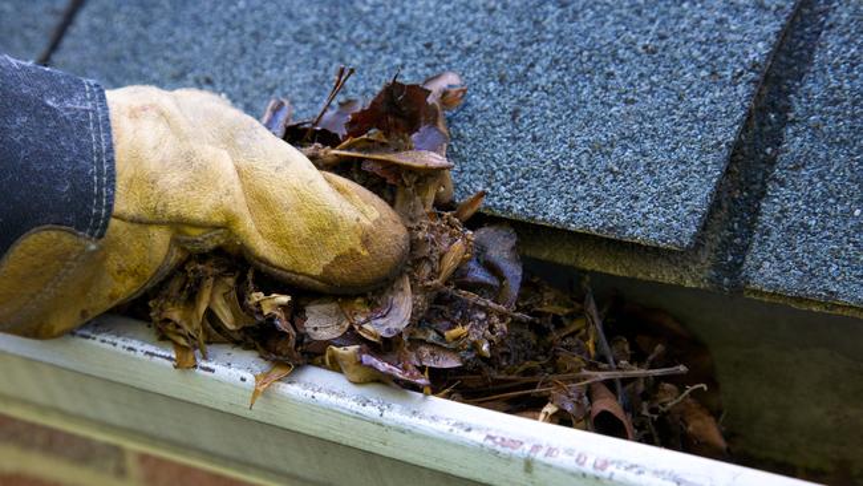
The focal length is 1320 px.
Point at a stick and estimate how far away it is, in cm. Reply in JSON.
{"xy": [587, 381], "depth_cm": 69.7}
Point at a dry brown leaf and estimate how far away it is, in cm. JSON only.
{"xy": [401, 158], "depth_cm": 70.8}
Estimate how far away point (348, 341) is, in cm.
67.9
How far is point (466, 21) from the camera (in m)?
0.797
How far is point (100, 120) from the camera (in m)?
0.685
